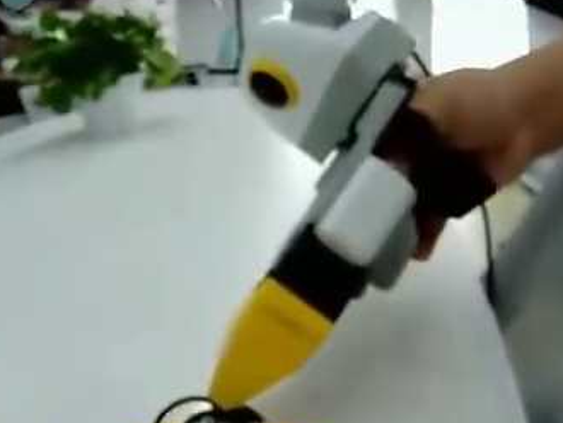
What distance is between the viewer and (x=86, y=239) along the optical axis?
0.280 meters

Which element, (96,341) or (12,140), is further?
(12,140)

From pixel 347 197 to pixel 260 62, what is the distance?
0.275 ft

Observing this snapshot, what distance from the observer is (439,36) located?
429.5 cm

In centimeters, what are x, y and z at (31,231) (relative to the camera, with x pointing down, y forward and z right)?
(1.3, 29.4, -24.1)

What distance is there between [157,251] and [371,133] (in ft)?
0.642

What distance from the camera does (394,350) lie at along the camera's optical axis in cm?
18.2

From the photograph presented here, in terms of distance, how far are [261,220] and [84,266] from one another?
156 mm

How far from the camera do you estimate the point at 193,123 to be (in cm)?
78.1

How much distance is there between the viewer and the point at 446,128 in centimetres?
14.6

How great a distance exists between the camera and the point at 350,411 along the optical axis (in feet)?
0.474

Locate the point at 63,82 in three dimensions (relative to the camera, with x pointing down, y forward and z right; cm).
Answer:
(-27.9, 60.9, -42.1)

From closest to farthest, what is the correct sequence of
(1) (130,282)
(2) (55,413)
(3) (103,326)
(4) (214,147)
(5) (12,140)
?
(2) (55,413)
(3) (103,326)
(1) (130,282)
(4) (214,147)
(5) (12,140)

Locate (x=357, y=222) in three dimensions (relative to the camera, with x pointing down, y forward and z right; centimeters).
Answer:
(0.3, 11.0, 2.3)

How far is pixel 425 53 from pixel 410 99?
5218 millimetres

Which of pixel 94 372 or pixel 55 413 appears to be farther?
pixel 94 372

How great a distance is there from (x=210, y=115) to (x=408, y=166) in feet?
2.706

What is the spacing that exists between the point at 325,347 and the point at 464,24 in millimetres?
5469

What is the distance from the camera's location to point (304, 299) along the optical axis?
0.111 metres

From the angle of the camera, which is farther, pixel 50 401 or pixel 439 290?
pixel 439 290

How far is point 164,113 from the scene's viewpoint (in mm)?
953

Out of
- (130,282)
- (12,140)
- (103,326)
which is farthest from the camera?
(12,140)

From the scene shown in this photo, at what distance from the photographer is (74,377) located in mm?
146
